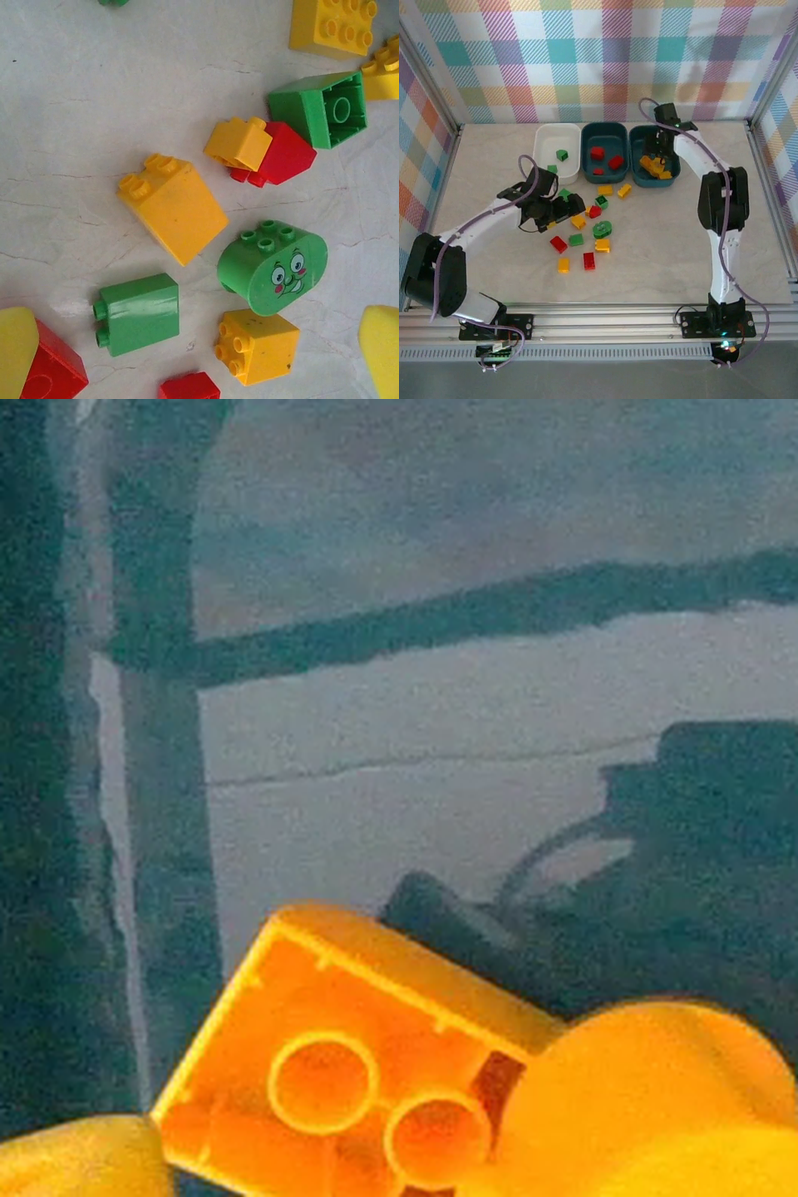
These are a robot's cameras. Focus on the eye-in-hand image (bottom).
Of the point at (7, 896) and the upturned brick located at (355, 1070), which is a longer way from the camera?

The point at (7, 896) is deeper.

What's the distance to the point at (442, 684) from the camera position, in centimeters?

About 17 centimeters from the camera.

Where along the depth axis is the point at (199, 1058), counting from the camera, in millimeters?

I'd say 149 millimeters.

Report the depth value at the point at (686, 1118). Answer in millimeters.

Roughly 117 millimeters from the viewpoint.

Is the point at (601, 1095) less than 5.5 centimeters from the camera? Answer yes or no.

no

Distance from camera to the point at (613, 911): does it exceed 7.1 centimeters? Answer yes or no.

yes

